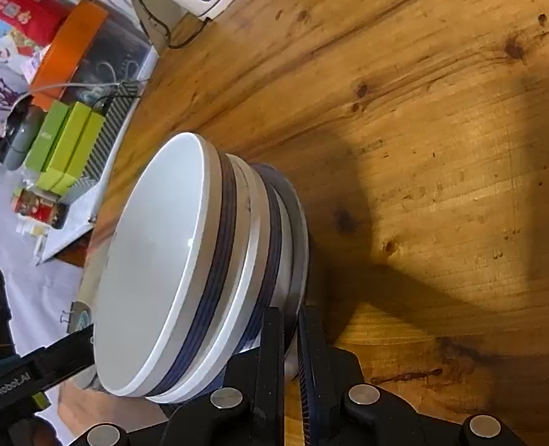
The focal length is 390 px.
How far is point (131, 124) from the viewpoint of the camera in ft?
2.080

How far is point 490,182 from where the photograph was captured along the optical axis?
13.3 centimetres

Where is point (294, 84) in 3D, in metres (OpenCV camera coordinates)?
(0.014, -0.099, 0.267)

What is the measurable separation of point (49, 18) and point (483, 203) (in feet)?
3.031

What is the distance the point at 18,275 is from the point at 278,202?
4.356ft

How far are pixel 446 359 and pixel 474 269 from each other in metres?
0.034

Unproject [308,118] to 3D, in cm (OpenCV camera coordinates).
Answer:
(2.2, -6.6, 23.9)

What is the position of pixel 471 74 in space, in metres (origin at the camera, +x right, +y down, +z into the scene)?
(0.090, -0.068, 0.154)

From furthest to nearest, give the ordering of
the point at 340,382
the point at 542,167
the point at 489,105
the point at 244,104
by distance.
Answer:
the point at 244,104, the point at 489,105, the point at 542,167, the point at 340,382

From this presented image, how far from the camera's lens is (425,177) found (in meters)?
0.157

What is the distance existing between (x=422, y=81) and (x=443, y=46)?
0.94 inches

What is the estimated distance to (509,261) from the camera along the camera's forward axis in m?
0.117

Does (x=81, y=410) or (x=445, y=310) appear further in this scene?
(x=81, y=410)

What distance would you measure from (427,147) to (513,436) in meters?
0.130

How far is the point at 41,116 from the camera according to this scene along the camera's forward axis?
0.722 meters

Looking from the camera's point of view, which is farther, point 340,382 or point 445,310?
point 445,310

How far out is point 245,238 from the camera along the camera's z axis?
0.127 metres

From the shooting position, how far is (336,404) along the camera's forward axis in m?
0.074

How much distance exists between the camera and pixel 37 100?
74.4 centimetres

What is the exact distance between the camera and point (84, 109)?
2.329 feet

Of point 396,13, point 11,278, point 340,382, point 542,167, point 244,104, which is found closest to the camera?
point 340,382

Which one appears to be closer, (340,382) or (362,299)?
(340,382)

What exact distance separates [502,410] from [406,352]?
45mm
